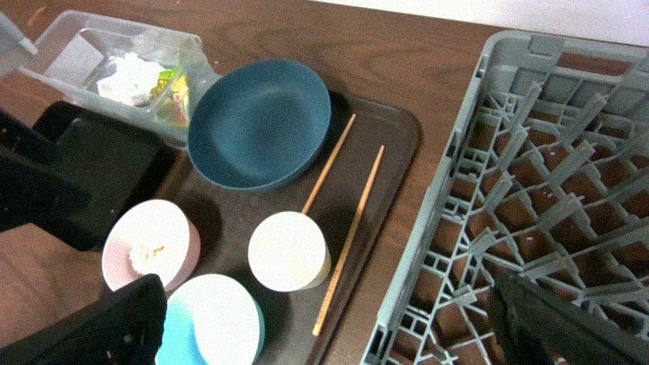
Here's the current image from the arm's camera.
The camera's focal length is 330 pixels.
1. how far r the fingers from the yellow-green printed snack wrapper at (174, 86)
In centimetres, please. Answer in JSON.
{"result_cm": 41.4}
